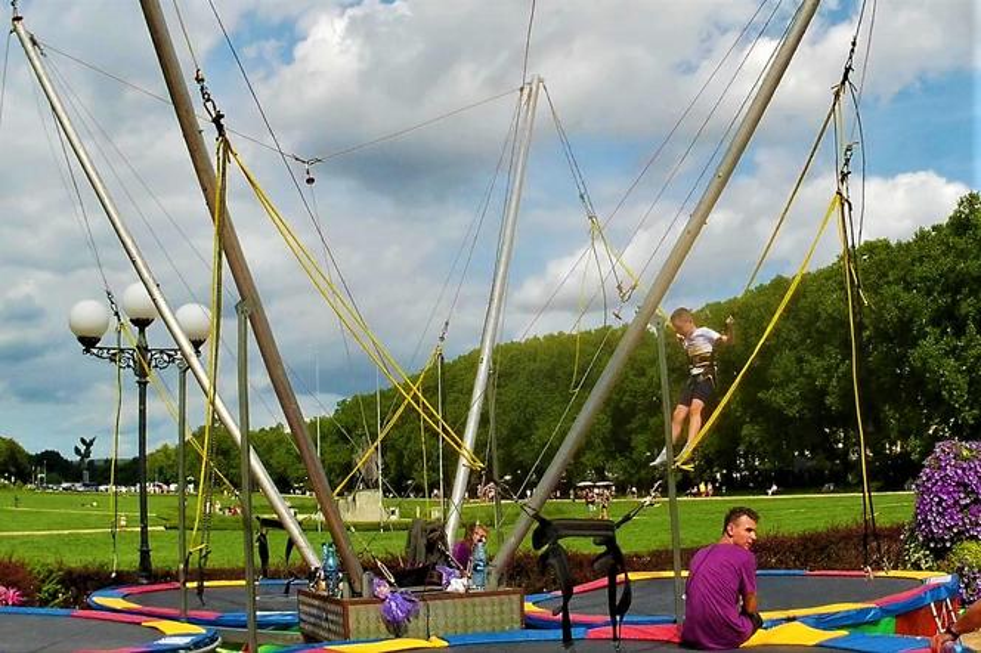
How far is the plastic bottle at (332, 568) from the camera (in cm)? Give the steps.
Edge pixels: (328, 541), (333, 594)
Physical size ~ 37.7 cm
Apparent size = sqrt((333 - 328)**2 + (594 - 541)**2) = 53 px
Focal length ~ 1210 px
Distance from the camera = focal length * physical size / apparent size = 1210 * 37.7 / 53 = 860.7 cm
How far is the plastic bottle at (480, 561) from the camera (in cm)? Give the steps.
Edge pixels: (481, 538), (477, 590)
Physical size ~ 36.7 cm
Apparent size = sqrt((481 - 477)**2 + (590 - 538)**2) = 52 px
Distance from the camera = focal length * physical size / apparent size = 1210 * 36.7 / 52 = 854.0 cm
